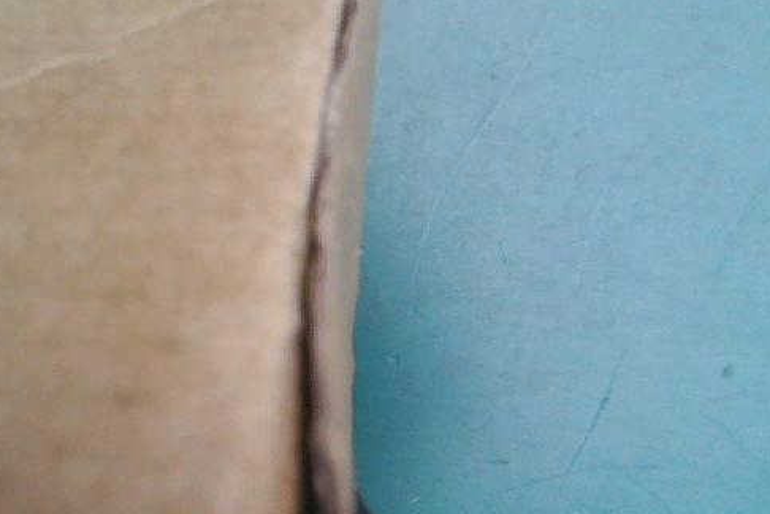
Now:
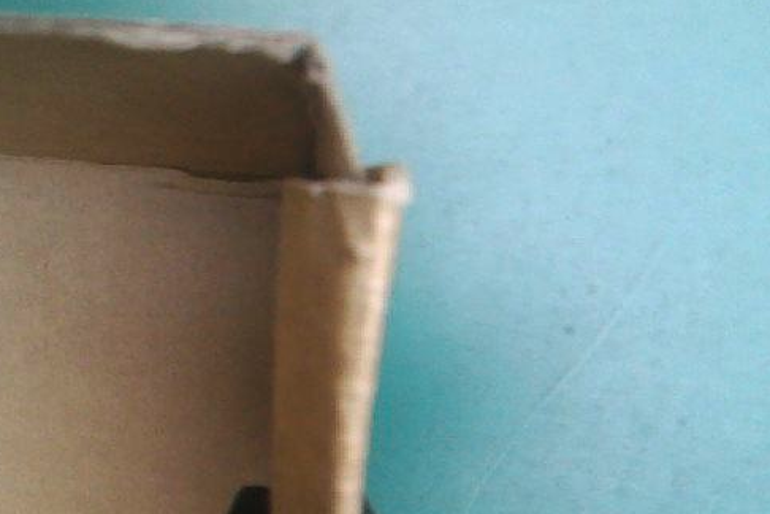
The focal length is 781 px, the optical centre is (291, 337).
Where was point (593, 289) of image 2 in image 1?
[506, 45]
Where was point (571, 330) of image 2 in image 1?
[494, 76]
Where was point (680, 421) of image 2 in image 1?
[575, 134]
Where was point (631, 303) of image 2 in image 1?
[532, 53]
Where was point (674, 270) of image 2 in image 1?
[559, 26]
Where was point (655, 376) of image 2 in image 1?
[554, 104]
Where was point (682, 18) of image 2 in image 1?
out of view
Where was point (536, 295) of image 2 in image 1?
[467, 53]
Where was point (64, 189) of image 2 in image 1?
out of view
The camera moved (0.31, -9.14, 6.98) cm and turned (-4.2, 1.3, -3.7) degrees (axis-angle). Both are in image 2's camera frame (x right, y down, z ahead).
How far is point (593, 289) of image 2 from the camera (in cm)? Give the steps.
In image 1: (506, 45)
Lens distortion: small
Without the rotation = (506, 45) rotated by (4.2, -1.3, 3.7) degrees = (514, -6)
Shift in y = -6 - 289 = -295 px
Pixels from centre = -6 - 337 = -343 px
Depth = (focal length * move down - pixels from centre * move ahead) / shift = (781 * (-9.14) - (-343) * 6.98) / (-295) = (-7138.34 - (-2394.14)) / (-295) = -4744.2 / (-295) = 16.1 cm
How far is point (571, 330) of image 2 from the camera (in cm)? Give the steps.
In image 1: (494, 76)
Lens distortion: small
Without the rotation = (494, 76) rotated by (4.2, -1.3, 3.7) degrees = (499, 26)
Shift in y = 26 - 330 = -304 px
Pixels from centre = 26 - 337 = -311 px
Depth = (focal length * move down - pixels from centre * move ahead) / shift = (781 * (-9.14) - (-311) * 6.98) / (-304) = (-7138.34 - (-2170.78)) / (-304) = -4967.56 / (-304) = 16.3 cm
